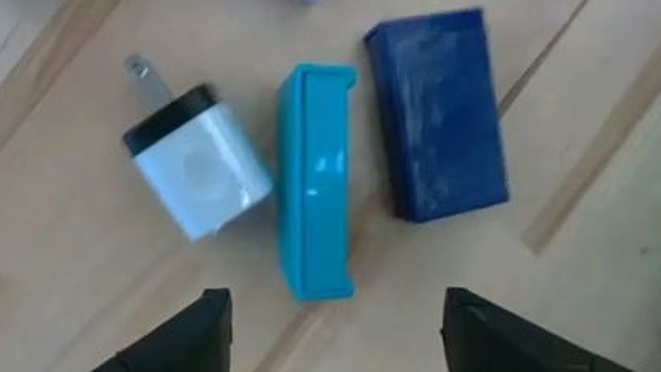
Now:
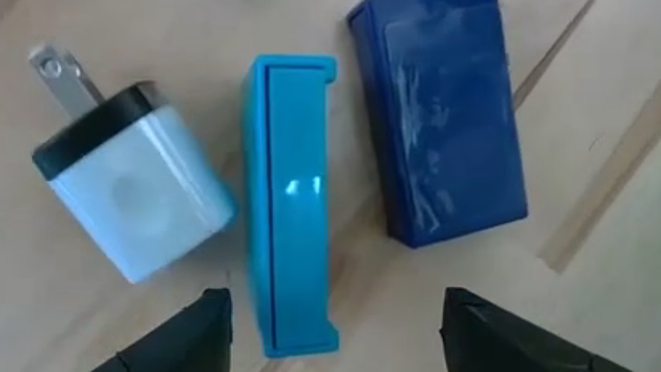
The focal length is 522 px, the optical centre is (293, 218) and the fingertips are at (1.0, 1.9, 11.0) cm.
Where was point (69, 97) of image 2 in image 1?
[151, 93]
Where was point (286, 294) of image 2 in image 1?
[313, 251]
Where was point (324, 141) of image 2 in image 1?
[346, 136]
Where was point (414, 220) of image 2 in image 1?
[416, 201]
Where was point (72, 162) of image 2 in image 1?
[152, 143]
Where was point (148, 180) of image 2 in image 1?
[207, 159]
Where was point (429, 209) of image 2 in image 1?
[428, 192]
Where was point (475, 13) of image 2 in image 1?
[466, 37]
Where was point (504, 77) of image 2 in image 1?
[489, 88]
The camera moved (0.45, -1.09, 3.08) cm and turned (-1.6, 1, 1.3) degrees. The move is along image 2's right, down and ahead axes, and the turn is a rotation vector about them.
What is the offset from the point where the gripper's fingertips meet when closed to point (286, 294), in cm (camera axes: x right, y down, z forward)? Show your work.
Match in image 1: (313, 251)
Lens distortion: small
Corrected for the turn = (313, 251) rotated by (1.6, -1, -1.3) degrees = (304, 236)
Shift in y = 236 - 294 = -58 px
Pixels from centre = 236 - 218 = 18 px
Depth = (focal length · move down - pixels from centre · move ahead) / shift = (522 · (-1.09) - 18 · 3.08) / (-58) = (-568.98 - 55.44) / (-58) = -624.42 / (-58) = 10.8 cm
Right of the camera = (x - centre x) · depth / focal length = (286 - 293) · 10.8 / 522 = -0.1 cm
Down from the camera = (y - centre y) · depth / focal length = (294 - 218) · 10.8 / 522 = 1.6 cm
From the fingertips = (right, down, depth) - fingertips = (-0.1, 1.6, 10.8) - (1.0, 1.9, 11.0) = (-1.1, -0.3, -0.2) cm
Between the fingers? yes
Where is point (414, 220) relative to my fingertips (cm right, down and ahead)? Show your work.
Match in image 1: (416, 201)
Lens distortion: small
Corrected for the turn = (416, 201) rotated by (1.6, -1, -1.3) degrees = (406, 184)
Shift in y = 184 - 220 = -36 px
Pixels from centre = 184 - 218 = -34 px
Depth = (focal length · move down - pixels from centre · move ahead) / shift = (522 · (-1.09) - (-34) · 3.08) / (-36) = (-568.98 - (-104.72)) / (-36) = -464.26 / (-36) = 12.9 cm
Right of the camera = (x - centre x) · depth / focal length = (414 - 293) · 12.9 / 522 = 3.0 cm
Down from the camera = (y - centre y) · depth / focal length = (220 - 218) · 12.9 / 522 = 0.0 cm
From the fingertips = (right, down, depth) - fingertips = (3.0, 0.0, 12.9) - (1.0, 1.9, 11.0) = (2.0, -1.9, 1.9) cm
Between the fingers? no
